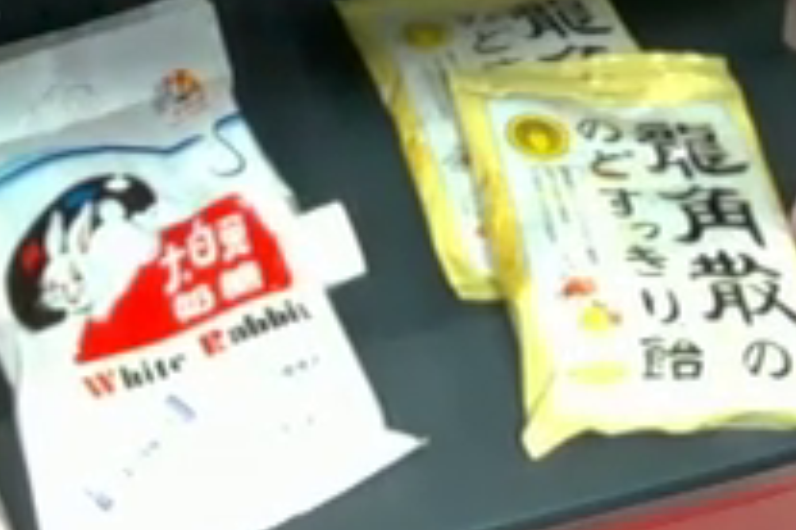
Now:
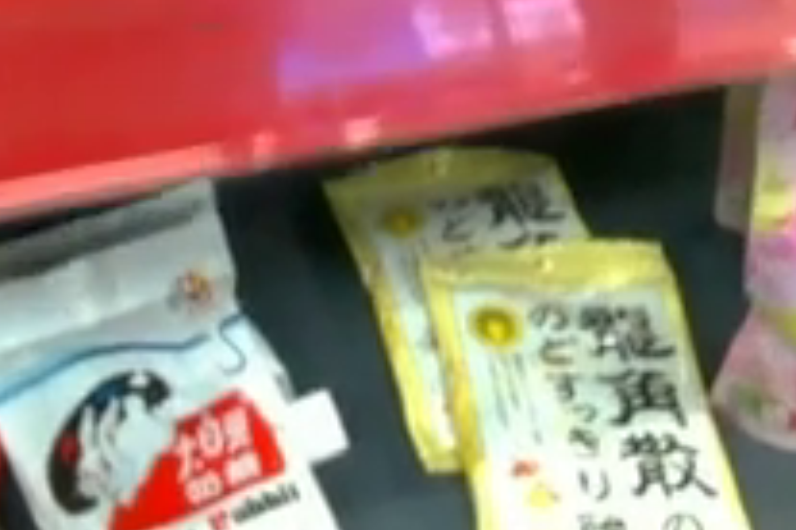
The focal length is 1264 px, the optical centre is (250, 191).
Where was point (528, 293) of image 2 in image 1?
[575, 106]
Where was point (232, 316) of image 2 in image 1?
[229, 117]
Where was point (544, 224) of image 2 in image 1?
[589, 37]
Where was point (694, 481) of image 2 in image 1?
[777, 306]
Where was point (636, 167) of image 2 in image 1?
out of view
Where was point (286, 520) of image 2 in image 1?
[293, 340]
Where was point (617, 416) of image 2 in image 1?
[683, 234]
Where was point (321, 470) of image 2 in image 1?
[334, 292]
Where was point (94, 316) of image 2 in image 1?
[65, 120]
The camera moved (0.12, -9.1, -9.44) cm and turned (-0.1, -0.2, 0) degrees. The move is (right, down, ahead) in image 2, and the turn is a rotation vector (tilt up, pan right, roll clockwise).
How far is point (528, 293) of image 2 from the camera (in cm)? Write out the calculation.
Same point in image 1: (575, 106)
Lens distortion: small
Without the rotation = (575, 106) rotated by (0.1, 0.2, 0) degrees = (580, 104)
Parallax in y = 104 - 293 = -189 px
Pixels from centre = 104 - 191 = -87 px
Depth = (focal length × move down - pixels from centre × move ahead) / parallax = (1264 × (-9.1) - (-87) × (-9.44)) / (-189) = (-11502.4 - 821.28) / (-189) = -12323.68 / (-189) = 65.2 cm
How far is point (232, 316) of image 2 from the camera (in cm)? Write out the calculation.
Same point in image 1: (229, 117)
Lens distortion: small
Without the rotation = (229, 117) rotated by (0.1, 0.2, 0) degrees = (233, 115)
Parallax in y = 115 - 316 = -201 px
Pixels from centre = 115 - 191 = -76 px
Depth = (focal length × move down - pixels from centre × move ahead) / parallax = (1264 × (-9.1) - (-76) × (-9.44)) / (-201) = (-11502.4 - 717.44) / (-201) = -12219.84 / (-201) = 60.8 cm
